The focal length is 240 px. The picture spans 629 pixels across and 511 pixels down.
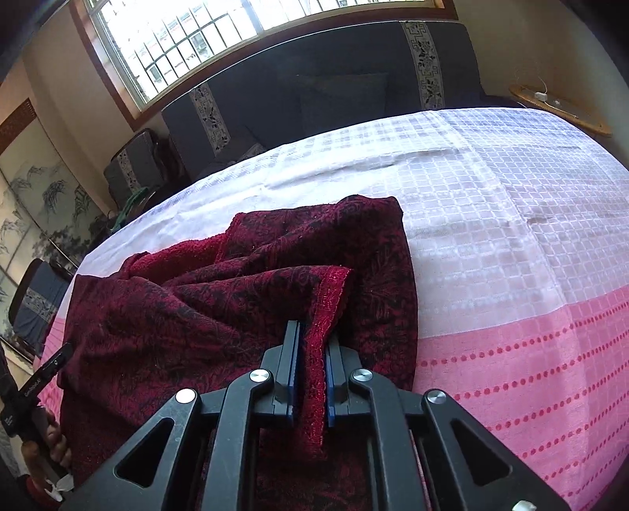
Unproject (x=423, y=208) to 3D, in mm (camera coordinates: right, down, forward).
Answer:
(84, -45, 167)

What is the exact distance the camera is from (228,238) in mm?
188

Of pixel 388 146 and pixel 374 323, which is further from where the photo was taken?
pixel 388 146

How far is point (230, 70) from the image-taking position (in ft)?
2.530

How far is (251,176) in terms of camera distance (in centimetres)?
30.4

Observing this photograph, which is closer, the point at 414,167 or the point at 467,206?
the point at 467,206

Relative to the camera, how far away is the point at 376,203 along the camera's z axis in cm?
12.5

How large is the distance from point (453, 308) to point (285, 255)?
0.320 ft

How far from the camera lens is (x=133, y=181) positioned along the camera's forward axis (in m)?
1.156

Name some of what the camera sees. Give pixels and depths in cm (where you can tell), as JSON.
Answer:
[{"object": "garment", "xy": [235, 307], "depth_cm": 11.9}, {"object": "small wooden side table", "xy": [558, 105]}]

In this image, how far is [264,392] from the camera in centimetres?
6.9

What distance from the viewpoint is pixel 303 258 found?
0.124 metres

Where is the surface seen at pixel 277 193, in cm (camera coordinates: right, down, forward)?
(-3.8, -7.9, 24.9)

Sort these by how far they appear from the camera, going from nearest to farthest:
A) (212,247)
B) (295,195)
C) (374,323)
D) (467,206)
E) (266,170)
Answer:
(374,323), (467,206), (212,247), (295,195), (266,170)

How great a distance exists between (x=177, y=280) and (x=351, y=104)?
88.4 centimetres

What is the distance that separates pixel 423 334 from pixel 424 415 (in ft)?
0.207

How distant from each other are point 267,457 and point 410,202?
18.9 centimetres

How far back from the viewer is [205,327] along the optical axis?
117 mm
